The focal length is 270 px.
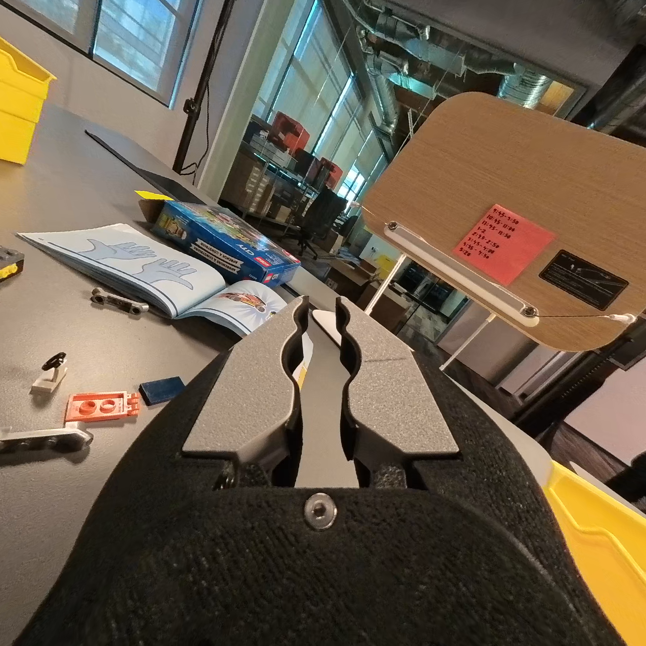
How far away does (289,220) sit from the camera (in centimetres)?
458.9

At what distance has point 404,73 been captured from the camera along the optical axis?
3537 millimetres

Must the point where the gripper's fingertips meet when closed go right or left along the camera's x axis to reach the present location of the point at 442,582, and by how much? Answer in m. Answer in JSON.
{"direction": "right", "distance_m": 0.019}

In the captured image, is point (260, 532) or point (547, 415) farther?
point (547, 415)

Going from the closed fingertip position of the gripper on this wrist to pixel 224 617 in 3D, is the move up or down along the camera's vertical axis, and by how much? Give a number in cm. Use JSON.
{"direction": "down", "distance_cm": 5.6}

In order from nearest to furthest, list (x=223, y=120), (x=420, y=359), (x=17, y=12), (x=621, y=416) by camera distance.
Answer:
(x=420, y=359), (x=17, y=12), (x=223, y=120), (x=621, y=416)

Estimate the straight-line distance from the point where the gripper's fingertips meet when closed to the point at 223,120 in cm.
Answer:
364.9

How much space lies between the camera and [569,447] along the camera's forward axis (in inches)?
121.70

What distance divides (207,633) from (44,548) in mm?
109

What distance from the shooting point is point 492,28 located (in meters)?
2.042

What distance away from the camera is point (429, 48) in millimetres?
2881

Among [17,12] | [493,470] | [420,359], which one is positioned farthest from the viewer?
[17,12]

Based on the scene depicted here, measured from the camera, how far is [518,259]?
0.323 meters

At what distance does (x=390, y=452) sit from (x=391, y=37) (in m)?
4.440

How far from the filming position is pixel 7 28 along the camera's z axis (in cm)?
177.0

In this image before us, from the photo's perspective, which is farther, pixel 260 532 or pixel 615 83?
pixel 615 83

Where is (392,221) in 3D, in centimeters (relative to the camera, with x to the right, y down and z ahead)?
(9.4, -13.6, 36.4)

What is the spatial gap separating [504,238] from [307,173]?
4.618m

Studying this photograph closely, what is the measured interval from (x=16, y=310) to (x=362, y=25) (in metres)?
4.794

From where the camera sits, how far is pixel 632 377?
3.432 m

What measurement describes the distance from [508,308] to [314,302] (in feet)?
0.901

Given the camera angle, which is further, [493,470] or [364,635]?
[493,470]

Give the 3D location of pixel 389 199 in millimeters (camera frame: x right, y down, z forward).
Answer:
(95, -177, 390)

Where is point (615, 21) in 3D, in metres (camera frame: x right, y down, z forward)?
(1.872, -1.934, 1.736)

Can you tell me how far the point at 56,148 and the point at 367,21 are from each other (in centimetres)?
417.4

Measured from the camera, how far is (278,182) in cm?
398.3

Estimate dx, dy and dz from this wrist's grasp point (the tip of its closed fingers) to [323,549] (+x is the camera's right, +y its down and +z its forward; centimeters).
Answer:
(0.0, 5.1, -10.8)
